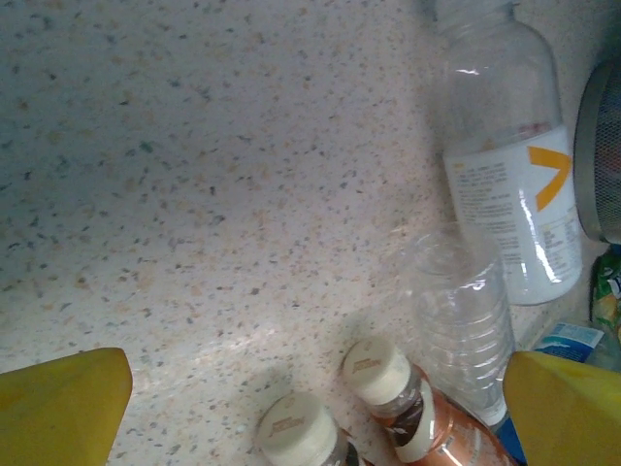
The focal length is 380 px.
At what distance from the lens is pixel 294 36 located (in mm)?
170

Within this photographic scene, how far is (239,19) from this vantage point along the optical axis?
15.3 cm

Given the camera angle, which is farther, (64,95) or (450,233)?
(450,233)

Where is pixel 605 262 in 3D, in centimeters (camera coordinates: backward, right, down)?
(-46.9, 37.1, 3.8)

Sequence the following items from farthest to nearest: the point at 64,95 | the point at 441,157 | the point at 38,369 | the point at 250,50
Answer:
1. the point at 441,157
2. the point at 250,50
3. the point at 64,95
4. the point at 38,369

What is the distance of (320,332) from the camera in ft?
0.637

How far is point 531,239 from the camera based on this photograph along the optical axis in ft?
0.703

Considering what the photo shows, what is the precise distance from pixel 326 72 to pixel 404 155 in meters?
0.070

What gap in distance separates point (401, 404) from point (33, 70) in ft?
0.662

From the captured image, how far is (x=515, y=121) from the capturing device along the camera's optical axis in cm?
20.4

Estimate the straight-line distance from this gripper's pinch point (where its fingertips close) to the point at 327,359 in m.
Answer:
0.111

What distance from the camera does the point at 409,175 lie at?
227 mm

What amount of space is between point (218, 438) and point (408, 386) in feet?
0.305

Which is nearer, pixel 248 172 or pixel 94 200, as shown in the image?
pixel 94 200

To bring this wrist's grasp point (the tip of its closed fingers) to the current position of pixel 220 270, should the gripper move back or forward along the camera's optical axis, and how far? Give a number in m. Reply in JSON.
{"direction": "forward", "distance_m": 0.064}

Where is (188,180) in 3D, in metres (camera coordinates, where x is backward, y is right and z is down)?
(-0.146, -0.047, -0.020)

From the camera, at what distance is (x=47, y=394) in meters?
0.067

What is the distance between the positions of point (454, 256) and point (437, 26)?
146 millimetres

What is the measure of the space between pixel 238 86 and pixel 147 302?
0.092 meters

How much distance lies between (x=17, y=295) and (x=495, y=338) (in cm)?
21.3

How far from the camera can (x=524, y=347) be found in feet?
1.167

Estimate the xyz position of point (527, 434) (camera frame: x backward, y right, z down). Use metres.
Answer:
(-0.084, 0.049, 0.046)

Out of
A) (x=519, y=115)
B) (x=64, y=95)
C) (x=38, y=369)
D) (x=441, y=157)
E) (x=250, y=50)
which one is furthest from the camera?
(x=441, y=157)

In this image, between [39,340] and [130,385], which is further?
[39,340]

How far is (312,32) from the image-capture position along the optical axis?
176 millimetres

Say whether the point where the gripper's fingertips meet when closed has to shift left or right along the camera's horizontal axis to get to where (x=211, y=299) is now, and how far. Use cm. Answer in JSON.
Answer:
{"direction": "left", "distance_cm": 4.2}

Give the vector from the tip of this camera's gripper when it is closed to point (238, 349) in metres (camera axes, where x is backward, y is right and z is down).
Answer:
(-0.072, -0.033, 0.017)
